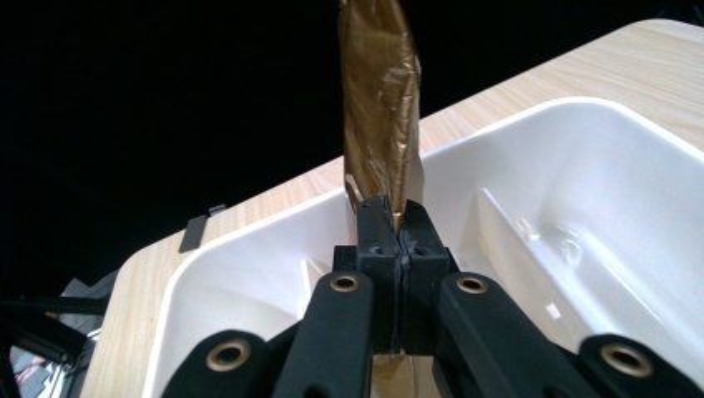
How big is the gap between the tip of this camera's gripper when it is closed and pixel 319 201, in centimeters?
8.1

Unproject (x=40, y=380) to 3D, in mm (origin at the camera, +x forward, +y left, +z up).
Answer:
(1170, 1011, -590)

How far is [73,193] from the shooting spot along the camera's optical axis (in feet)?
3.247

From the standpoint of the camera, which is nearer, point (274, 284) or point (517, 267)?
point (517, 267)

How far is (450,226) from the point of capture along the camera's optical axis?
0.219m

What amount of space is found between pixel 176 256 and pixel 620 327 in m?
0.351

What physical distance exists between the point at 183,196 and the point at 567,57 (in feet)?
3.329

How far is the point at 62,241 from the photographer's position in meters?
1.092

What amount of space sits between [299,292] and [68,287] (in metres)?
1.401

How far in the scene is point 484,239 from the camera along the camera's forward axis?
223mm

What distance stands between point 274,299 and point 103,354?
0.591 feet

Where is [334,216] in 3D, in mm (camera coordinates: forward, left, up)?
(195, 9, -9)

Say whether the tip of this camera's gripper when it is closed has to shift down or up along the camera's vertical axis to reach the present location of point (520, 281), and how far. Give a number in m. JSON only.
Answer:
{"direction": "down", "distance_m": 0.035}

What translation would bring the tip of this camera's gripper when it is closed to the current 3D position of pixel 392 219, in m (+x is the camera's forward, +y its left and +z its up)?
(-0.020, -0.002, 0.003)

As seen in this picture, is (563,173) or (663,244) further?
(563,173)

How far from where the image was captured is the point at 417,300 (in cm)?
7.8

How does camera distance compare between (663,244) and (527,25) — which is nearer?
(663,244)

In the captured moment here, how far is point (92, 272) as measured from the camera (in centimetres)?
120.4

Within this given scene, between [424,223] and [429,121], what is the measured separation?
11.37 inches

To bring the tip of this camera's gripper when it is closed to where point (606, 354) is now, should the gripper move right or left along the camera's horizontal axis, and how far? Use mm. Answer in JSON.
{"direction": "right", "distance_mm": 30}

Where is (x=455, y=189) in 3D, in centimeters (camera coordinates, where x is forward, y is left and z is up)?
(20.1, -5.9, 0.6)

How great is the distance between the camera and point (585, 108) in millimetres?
175

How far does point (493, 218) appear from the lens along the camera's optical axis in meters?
0.198

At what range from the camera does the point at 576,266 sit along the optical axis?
211 mm

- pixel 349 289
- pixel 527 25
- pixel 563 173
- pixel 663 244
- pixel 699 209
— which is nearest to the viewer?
pixel 349 289

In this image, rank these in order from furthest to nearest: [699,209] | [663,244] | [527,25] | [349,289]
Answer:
[527,25] > [663,244] > [699,209] > [349,289]

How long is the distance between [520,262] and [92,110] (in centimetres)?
99.8
